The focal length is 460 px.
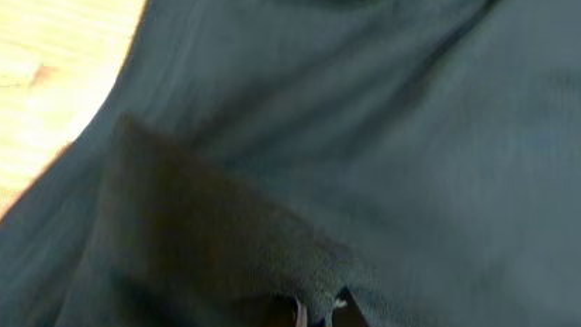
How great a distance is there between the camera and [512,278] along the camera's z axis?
21.1 cm

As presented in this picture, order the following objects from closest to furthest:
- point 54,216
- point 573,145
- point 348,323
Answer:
1. point 348,323
2. point 54,216
3. point 573,145

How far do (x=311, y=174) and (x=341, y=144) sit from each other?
19 mm

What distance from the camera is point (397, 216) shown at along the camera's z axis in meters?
0.210

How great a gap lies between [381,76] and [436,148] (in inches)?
1.69

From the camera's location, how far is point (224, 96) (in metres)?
0.208

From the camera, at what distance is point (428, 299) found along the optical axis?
0.207 meters

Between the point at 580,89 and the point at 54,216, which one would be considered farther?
the point at 580,89

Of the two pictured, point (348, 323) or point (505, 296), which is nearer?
point (348, 323)

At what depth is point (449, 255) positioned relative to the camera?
0.210m

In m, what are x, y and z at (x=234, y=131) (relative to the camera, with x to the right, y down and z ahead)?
(-0.025, -0.015, 0.208)

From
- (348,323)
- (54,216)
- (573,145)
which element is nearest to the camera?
(348,323)

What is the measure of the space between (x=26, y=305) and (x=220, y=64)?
13.0 cm

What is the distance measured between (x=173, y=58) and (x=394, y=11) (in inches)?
4.26

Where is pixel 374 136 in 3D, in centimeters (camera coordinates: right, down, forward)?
(4.0, -1.3, 21.3)

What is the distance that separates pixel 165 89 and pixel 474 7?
15.7cm

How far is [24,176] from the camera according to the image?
203 mm

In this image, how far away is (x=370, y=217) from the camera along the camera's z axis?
209 mm

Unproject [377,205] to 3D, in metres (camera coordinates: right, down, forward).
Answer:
(0.040, 0.019, 0.210)

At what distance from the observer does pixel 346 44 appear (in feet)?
0.708

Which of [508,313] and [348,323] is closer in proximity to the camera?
[348,323]

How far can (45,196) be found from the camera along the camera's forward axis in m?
0.201

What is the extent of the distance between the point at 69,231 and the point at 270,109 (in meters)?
0.101
